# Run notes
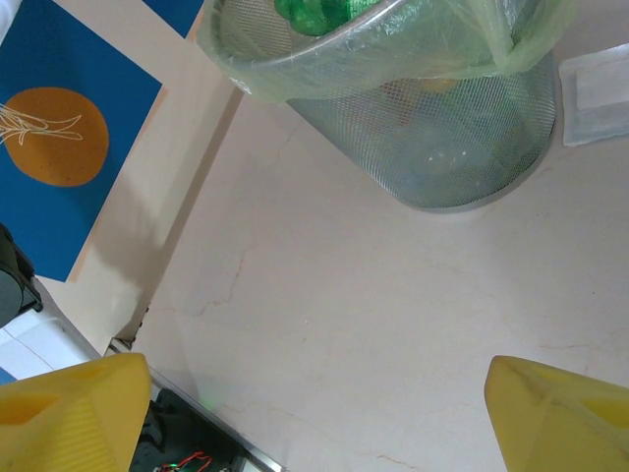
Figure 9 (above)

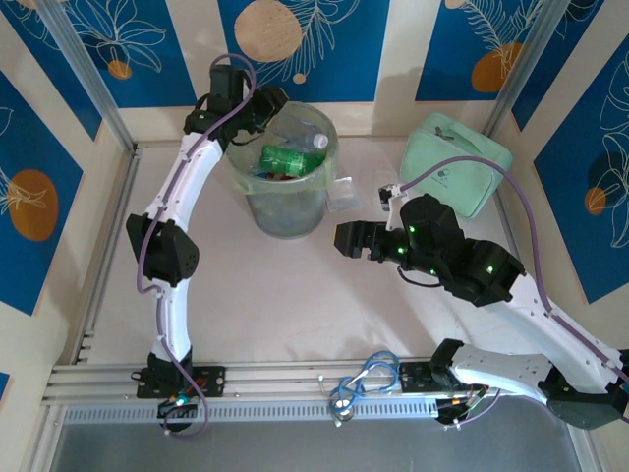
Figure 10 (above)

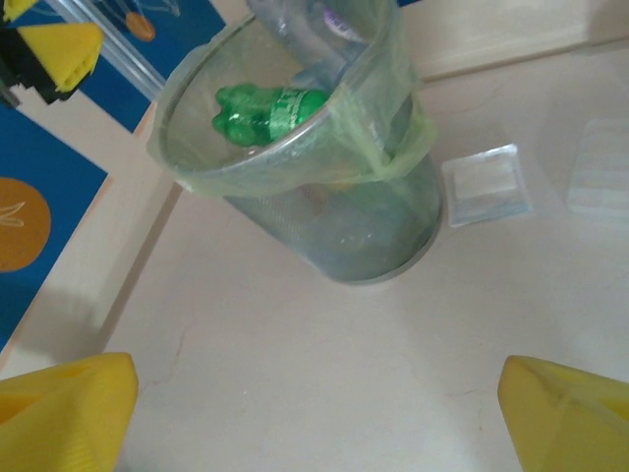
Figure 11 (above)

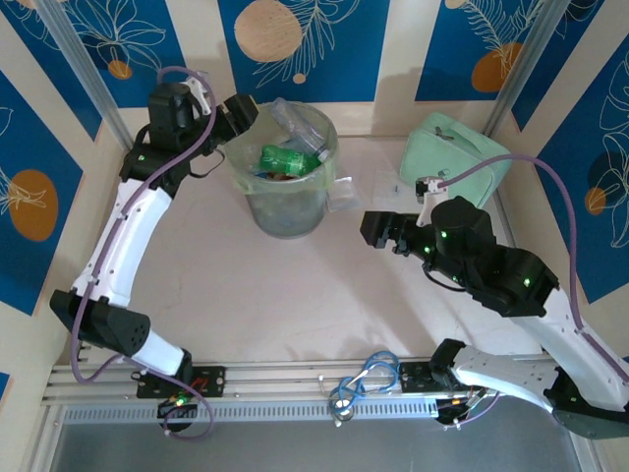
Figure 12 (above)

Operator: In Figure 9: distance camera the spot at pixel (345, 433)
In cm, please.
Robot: The depth is 41.7 cm.
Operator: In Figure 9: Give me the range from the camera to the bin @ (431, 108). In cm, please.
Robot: About 28.3 cm from the camera.
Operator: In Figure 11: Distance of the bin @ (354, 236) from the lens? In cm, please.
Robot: It's 41.9 cm away.
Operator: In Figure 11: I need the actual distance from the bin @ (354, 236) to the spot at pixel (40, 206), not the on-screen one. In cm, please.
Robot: Approximately 61.5 cm.
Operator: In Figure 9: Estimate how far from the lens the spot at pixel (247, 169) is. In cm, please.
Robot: The camera is 70.7 cm from the spot at pixel (247, 169).
